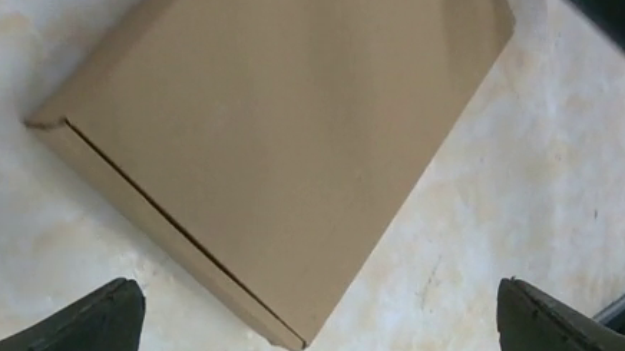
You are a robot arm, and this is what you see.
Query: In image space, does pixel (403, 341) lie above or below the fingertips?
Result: Below.
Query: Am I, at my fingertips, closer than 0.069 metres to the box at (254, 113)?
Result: No.
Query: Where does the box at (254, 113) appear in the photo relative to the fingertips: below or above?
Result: Above.
